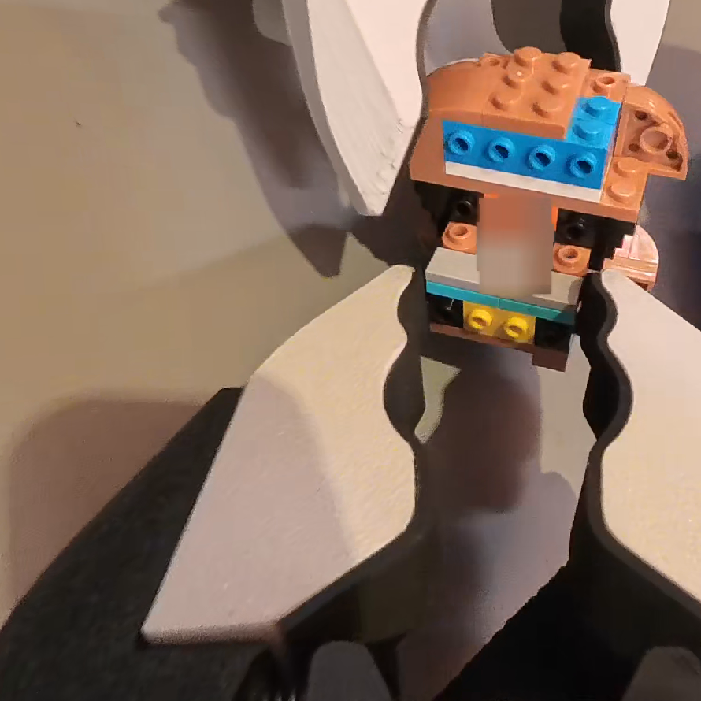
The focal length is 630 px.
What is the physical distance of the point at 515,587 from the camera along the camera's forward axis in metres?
0.15

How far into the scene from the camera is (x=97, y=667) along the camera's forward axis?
0.07 meters

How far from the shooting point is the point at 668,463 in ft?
0.25

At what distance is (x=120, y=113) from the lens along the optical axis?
0.611 feet

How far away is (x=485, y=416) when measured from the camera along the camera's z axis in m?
0.17
